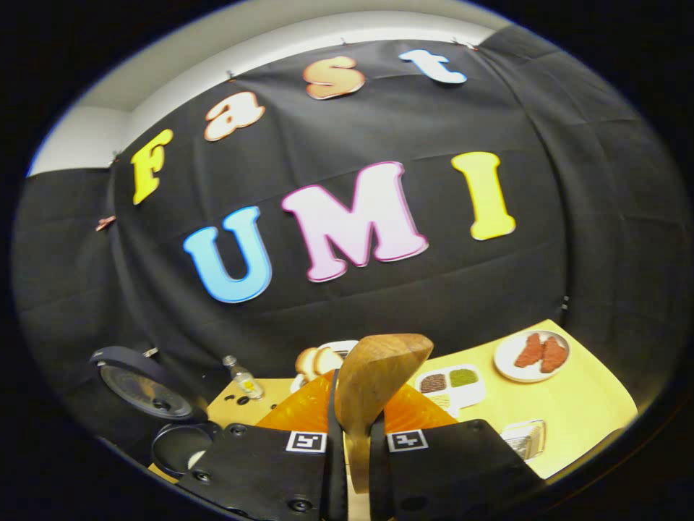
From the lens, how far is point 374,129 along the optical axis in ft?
1.993

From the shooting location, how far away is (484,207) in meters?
0.616

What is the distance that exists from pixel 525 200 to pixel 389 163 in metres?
0.496

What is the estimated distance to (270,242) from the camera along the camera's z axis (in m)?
0.687

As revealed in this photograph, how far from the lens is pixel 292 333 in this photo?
724 mm

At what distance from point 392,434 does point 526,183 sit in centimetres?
88.9

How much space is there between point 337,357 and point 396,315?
0.292 m

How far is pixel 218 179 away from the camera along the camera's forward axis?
667 mm

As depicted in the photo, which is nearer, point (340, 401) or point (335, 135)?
point (340, 401)

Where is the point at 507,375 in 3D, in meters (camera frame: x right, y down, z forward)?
(0.362, 0.295, 0.367)

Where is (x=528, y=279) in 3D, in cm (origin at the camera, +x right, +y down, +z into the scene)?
(64.0, 7.1, 62.9)

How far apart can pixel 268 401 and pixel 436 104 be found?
1246 millimetres

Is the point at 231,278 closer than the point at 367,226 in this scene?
No

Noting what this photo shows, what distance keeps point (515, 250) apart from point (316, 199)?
0.663m

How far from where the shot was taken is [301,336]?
2.372 feet

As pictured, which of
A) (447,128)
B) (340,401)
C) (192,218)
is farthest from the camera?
(192,218)

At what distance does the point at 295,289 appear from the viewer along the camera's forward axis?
2.298 feet

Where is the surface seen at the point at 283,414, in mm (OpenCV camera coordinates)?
(-29, 76, 77)

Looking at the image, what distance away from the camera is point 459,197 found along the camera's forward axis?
24.35 inches

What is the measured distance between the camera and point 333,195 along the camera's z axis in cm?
64.2

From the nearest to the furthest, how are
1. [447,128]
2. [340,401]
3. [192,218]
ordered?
[340,401] < [447,128] < [192,218]

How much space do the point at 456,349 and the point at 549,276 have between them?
47.7cm

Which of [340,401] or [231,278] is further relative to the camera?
[231,278]
